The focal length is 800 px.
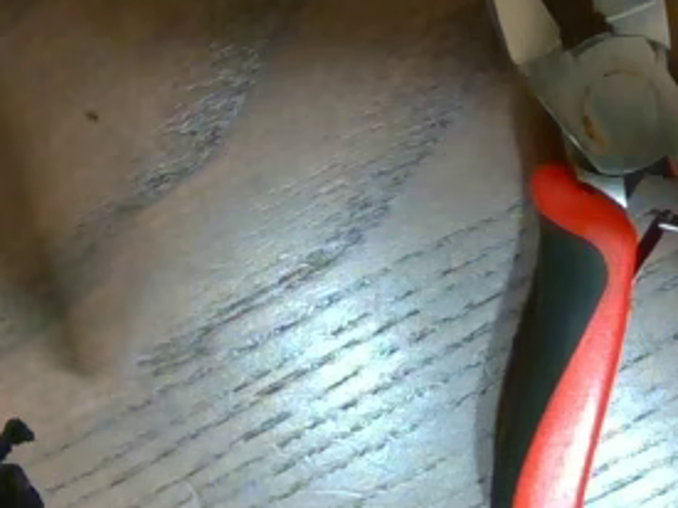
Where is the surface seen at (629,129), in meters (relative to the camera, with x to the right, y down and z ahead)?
(0.031, -0.013, 0.082)

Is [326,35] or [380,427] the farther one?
[380,427]

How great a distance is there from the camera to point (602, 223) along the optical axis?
0.086m

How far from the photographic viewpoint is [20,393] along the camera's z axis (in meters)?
0.117

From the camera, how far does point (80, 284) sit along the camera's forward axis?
10.8 centimetres

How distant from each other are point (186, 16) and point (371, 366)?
0.167ft

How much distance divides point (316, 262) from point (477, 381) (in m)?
0.028

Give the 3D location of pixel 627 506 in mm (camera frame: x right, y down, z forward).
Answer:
(44, 38, 118)

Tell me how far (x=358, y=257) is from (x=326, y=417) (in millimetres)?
26

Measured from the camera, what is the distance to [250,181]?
0.100 m

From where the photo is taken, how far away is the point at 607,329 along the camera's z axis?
0.295 ft

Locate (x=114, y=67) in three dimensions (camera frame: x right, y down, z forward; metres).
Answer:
(-0.025, -0.021, 0.095)

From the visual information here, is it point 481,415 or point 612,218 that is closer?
point 612,218

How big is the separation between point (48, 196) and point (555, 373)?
6.6cm

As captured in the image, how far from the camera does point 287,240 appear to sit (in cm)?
10.3

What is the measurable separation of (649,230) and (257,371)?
55mm

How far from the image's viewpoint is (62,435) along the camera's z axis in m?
0.120

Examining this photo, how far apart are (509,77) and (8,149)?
61 millimetres

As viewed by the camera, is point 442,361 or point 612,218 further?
point 442,361

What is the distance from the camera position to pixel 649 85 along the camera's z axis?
80mm

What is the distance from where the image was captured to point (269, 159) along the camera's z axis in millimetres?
98
